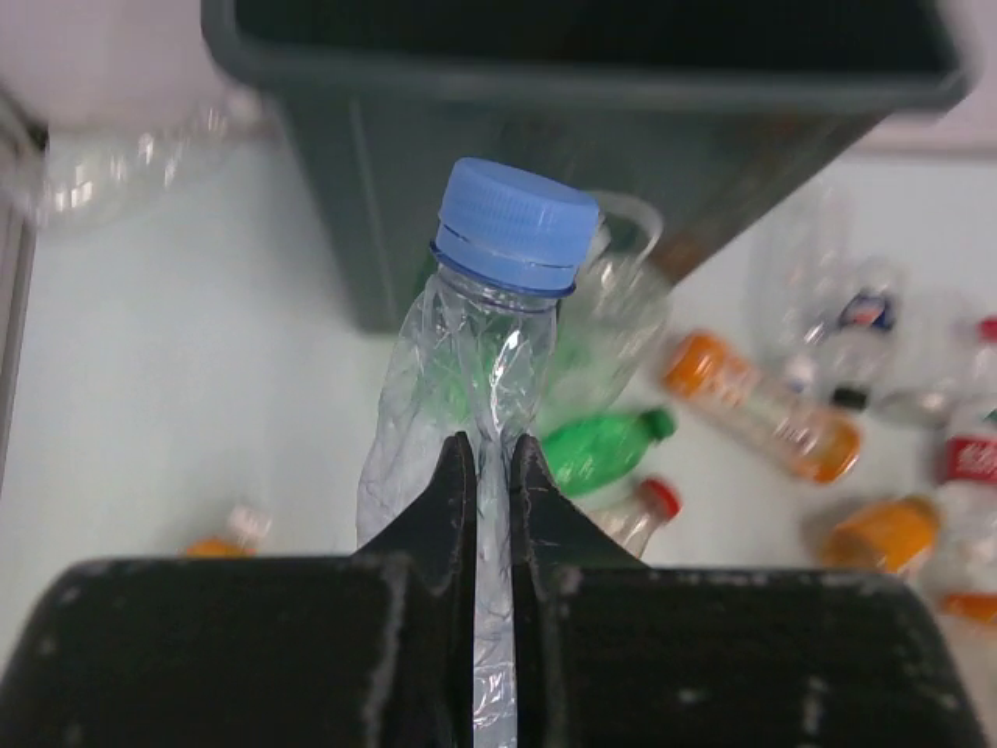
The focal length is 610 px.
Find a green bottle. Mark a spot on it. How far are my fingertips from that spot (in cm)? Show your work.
Where the fingertips would meet: at (496, 451), depth ≈ 14.9 cm
Green bottle: at (589, 452), depth ≈ 49.3 cm
Forward = object depth − fingertip depth = 49.3 − 14.9 = 34.4 cm
Right of the fingertips ≈ 7.1 cm
Down from the fingertips ≈ 4.2 cm
Distance = √(forward² + right² + down²) = √(34.4² + 7.1² + 4.2²) = 35.4 cm
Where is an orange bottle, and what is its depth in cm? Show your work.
Pixel: (807, 437)
Edge pixels: (673, 354), (851, 465)
Span in the image = √((851 − 673)² + (465 − 354)²) = 210 px
True span ≈ 17.7 cm
Distance from the camera = focal length × true span ÷ span in the image = 610 × 17.7 ÷ 210 = 51.4 cm
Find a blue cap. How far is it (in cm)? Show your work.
Pixel: (517, 229)
Edge pixels: (442, 205), (586, 253)
Span in the image = √((586 − 442)² + (253 − 205)²) = 152 px
True span ≈ 3.4 cm
Distance from the camera = focal length × true span ÷ span in the image = 610 × 3.4 ÷ 152 = 13.6 cm
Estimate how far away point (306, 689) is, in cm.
3.0
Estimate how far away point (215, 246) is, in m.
0.542
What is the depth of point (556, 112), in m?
0.250
